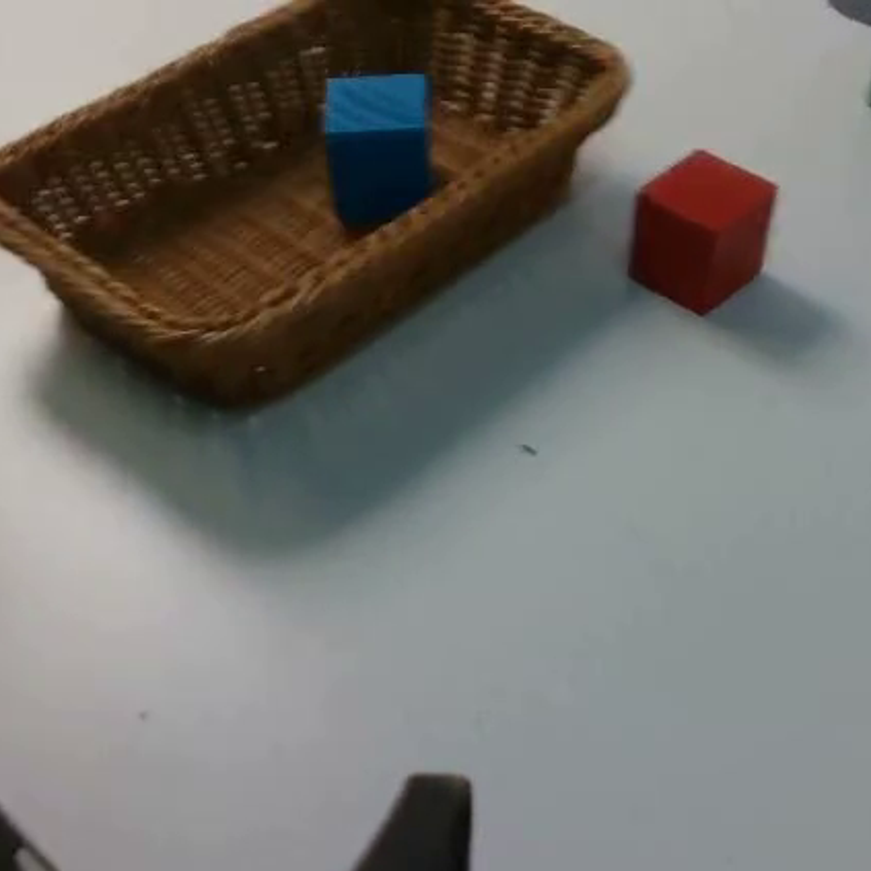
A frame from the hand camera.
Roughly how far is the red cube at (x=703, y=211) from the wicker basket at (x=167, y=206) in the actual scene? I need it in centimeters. Roughly 27.7 centimeters in a straight line.
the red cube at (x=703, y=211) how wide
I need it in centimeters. It's about 7.0 centimeters across.
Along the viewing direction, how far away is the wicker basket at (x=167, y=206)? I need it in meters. Roughly 0.655 meters from the viewpoint.
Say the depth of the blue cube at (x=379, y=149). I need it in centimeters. Roughly 61.1 centimeters.
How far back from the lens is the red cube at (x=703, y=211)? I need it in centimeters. Looks like 58.2 centimeters.
